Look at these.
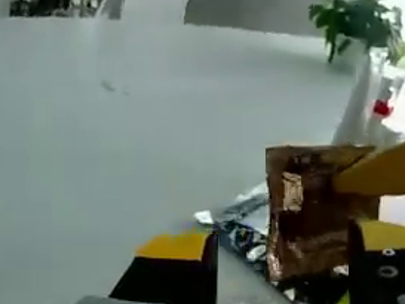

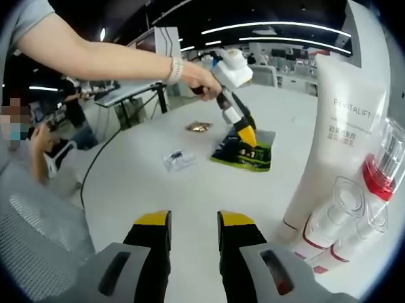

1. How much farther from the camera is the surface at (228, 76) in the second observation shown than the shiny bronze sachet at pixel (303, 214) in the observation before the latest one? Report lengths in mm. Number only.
106
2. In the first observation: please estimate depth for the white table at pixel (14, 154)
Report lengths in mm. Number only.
315
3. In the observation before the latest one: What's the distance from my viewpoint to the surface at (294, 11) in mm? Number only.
2639
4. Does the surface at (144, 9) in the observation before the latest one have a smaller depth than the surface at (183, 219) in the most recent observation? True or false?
False
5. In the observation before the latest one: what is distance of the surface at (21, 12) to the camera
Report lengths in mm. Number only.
3214
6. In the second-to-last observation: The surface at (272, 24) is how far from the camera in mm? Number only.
2853
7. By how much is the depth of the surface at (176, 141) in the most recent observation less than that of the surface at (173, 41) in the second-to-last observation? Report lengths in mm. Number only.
524
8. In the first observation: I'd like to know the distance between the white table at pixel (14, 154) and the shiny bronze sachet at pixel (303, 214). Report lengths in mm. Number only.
315
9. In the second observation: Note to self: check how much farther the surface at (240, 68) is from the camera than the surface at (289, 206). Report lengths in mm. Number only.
113
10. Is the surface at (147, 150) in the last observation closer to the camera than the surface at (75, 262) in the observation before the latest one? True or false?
False
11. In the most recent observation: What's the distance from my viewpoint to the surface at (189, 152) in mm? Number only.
314
